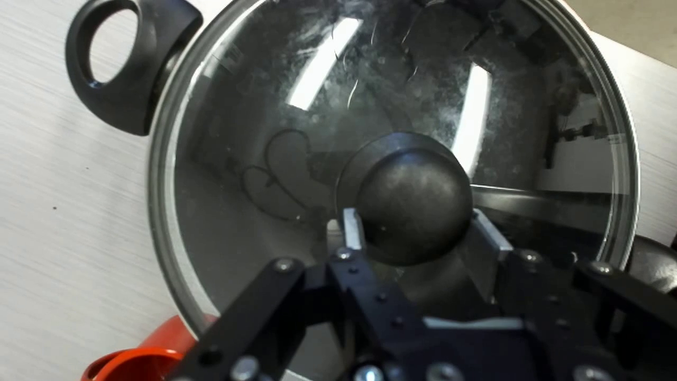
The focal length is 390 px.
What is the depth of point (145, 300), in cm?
32.9
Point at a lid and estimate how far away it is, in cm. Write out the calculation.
Pixel: (318, 83)
Opposite edges: (149, 177), (623, 102)
Size in pixels = sqrt((623 - 149)^2 + (177 - 102)^2) = 480 px
True size: about 24.3 cm
Distance = focal length * true size / size in pixels = 390 * 24.3 / 480 = 19.7 cm
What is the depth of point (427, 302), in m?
0.207
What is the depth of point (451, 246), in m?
0.155
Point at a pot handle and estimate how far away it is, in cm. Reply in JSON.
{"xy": [120, 99], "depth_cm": 21.2}
